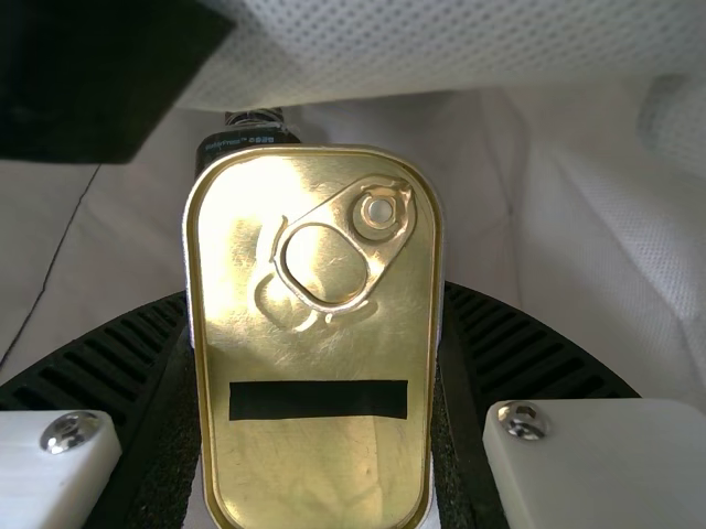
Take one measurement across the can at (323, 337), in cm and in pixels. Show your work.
True span ≈ 5.2 cm
Edge pixels: (192, 337), (437, 337)
Apparent span = 437 - 192 = 245 px
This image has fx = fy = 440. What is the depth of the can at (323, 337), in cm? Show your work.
Distance from the camera = focal length × true span / apparent span = 440 × 5.2 / 245 = 9.3 cm
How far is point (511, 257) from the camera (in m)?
0.275
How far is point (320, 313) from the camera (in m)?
0.092
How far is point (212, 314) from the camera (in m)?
0.092
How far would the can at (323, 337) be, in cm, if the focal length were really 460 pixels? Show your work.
Distance from the camera = focal length × true span / apparent span = 460 × 5.2 / 245 = 9.8 cm
